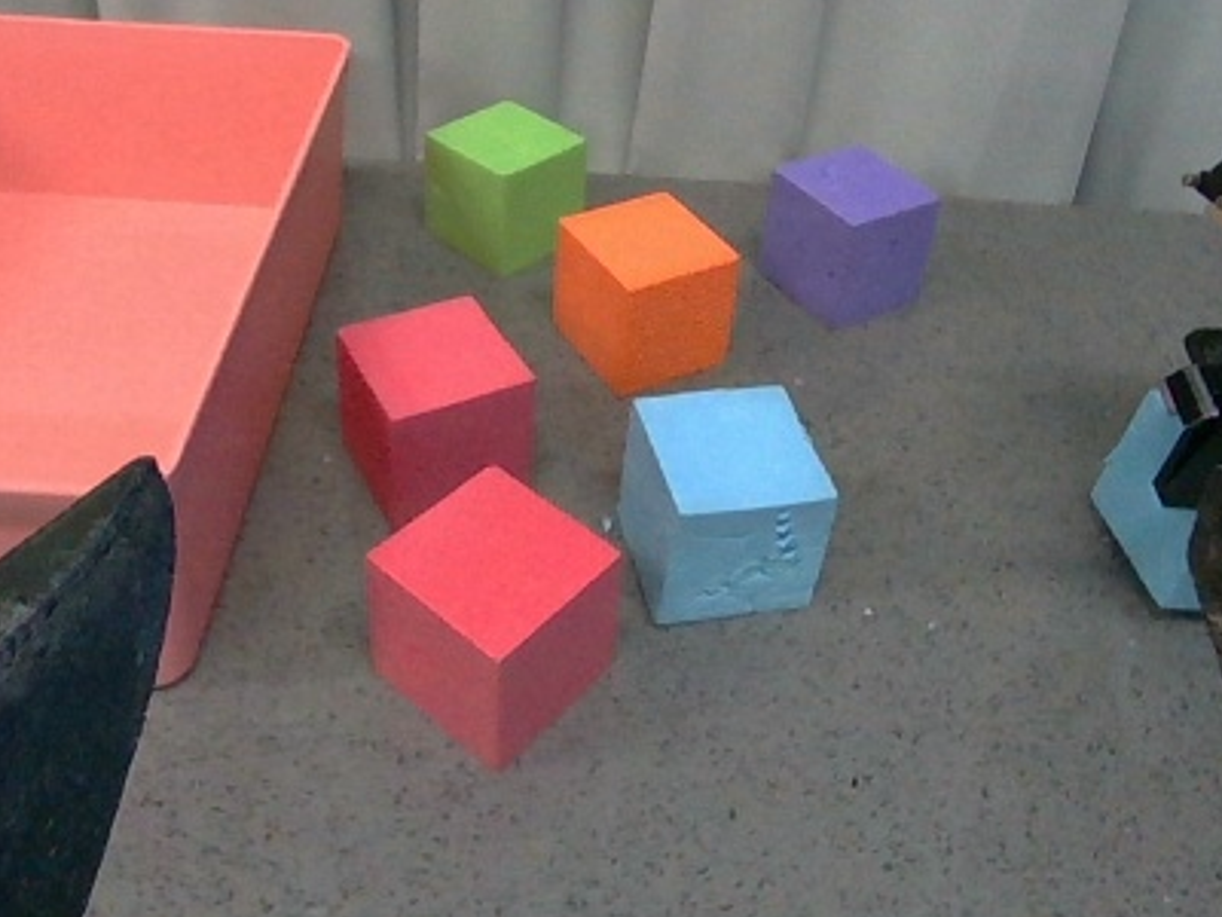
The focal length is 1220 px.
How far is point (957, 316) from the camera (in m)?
0.621
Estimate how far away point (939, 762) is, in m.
0.402
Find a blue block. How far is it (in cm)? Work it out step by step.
Pixel: (728, 502)
Edge pixels: (714, 392), (738, 611)
Size in the image = √((738 - 714)² + (611 - 392)²) = 220 px
True size ≈ 8.0 cm
Depth = focal length · true size / size in the image = 1220 · 8.0 / 220 = 44.4 cm
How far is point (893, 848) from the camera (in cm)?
37.6
